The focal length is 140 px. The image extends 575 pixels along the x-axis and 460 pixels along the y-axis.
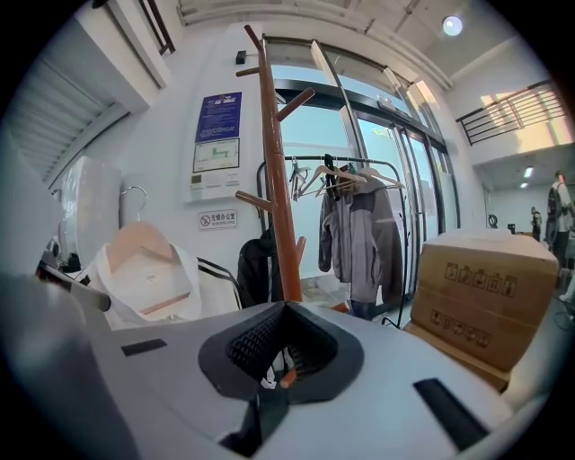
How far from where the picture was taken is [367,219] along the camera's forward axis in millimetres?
707

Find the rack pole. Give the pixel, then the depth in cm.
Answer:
(278, 180), 21.2 cm

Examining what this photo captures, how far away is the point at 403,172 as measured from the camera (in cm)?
130.6

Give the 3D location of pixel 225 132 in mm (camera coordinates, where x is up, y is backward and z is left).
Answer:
(642, -701, 396)

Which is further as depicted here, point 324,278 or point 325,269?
point 324,278

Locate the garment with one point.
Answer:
(143, 269)

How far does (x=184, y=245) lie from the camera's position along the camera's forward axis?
0.726 metres

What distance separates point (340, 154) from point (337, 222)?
825 millimetres

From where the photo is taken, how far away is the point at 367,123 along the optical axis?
1247mm

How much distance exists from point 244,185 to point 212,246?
0.412m

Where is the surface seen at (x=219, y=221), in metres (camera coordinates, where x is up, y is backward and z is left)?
(0.070, -0.761, 0.405)

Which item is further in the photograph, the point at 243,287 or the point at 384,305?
the point at 384,305

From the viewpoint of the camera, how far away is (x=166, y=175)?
67.7 centimetres

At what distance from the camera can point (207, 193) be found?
70.4 centimetres

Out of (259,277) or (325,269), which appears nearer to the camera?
(259,277)

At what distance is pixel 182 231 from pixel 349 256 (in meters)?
1.069

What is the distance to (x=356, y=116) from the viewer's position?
3.819 ft

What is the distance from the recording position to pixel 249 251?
65.1cm

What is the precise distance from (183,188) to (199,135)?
0.371 m
